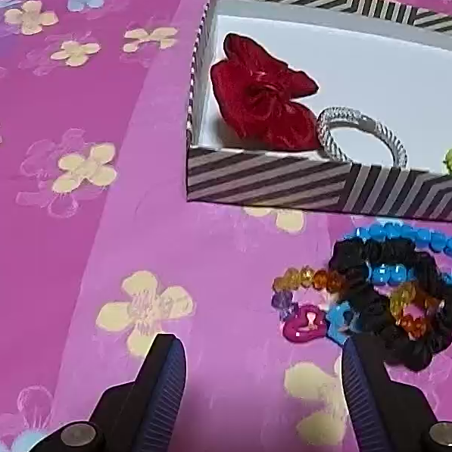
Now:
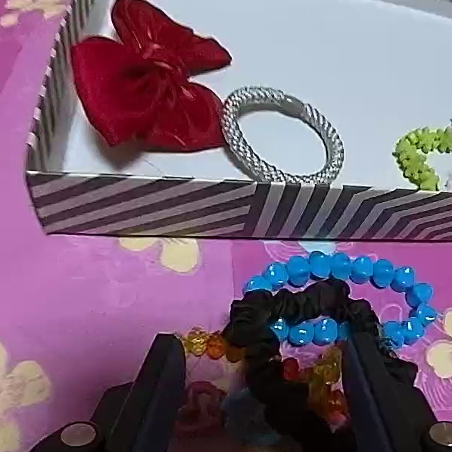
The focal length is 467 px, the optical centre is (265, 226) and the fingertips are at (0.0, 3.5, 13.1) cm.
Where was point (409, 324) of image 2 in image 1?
out of view
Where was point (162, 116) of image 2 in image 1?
[273, 124]
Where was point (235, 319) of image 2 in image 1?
[338, 253]
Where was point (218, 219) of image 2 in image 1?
[320, 192]
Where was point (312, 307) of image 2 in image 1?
[389, 253]
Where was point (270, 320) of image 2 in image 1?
[362, 257]
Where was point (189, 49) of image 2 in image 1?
[287, 78]
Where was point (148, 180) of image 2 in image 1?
[277, 157]
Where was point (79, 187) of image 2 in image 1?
[226, 160]
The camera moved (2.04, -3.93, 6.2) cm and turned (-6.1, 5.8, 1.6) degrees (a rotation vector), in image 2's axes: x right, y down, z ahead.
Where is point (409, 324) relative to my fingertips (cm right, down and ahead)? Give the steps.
Same point in image 1: out of view, so can't triangulate
Estimated depth ≈ 16.8 cm
Right of the camera ≈ 5.5 cm
Down from the camera ≈ 3.7 cm
From the fingertips = (right, down, depth) − fingertips = (5.5, 3.7, 16.8) − (0.0, 3.5, 13.1) = (5.5, 0.2, 3.7) cm
If I closed now, would that point be between the fingertips? no
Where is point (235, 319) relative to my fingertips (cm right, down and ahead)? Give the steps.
Same point in image 1: (338, 253)
Lens distortion: small
With the camera's turn undone = (338, 253) rotated by (6.1, -5.8, -1.6) degrees = (290, 202)
Parallax in y = 202 − 319 = -117 px
Pixels from centre = 202 − 226 = -24 px
Depth = (focal length × move down − pixels from centre × move ahead) / parallax = (467 × (-3.93) − (-24) × 6.2) / (-117) = (-1835.31 − (-148.8)) / (-117) = -1686.51 / (-117) = 14.4 cm
Right of the camera = (x − centre x) × depth / focal length = (235 − 265) × 14.4 / 467 = -0.9 cm
Down from the camera = (y − centre y) × depth / focal length = (319 − 226) × 14.4 / 467 = 2.9 cm
From the fingertips = (right, down, depth) − fingertips = (-0.9, 2.9, 14.4) − (0.0, 3.5, 13.1) = (-0.9, -0.6, 1.3) cm
If I closed now, would that point be between the fingertips? maybe
